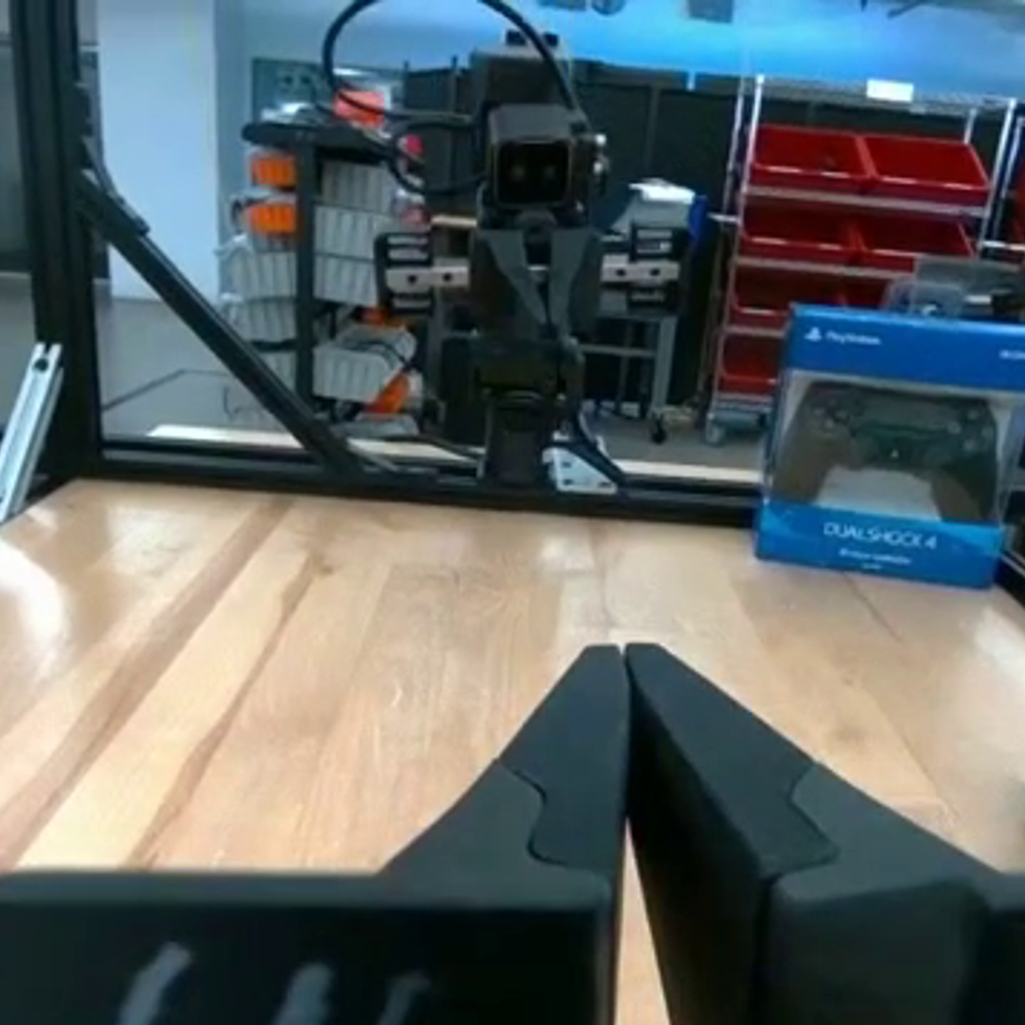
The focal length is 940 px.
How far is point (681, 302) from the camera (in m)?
0.56
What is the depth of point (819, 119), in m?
3.75
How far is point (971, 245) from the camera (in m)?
3.67
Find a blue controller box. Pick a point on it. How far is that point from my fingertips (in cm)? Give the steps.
Where the fingertips would meet: pixel (615, 681), depth ~ 10.9 cm
Blue controller box: pixel (908, 389), depth ~ 62.7 cm
Forward = object depth - fingertip depth = 62.7 - 10.9 = 51.8 cm
Right of the fingertips ~ 24.9 cm
Down from the fingertips ~ -10.9 cm
Distance = sqrt(forward**2 + right**2 + down**2) = sqrt(51.8**2 + 24.9**2 + (-10.9)**2) = 58.5 cm
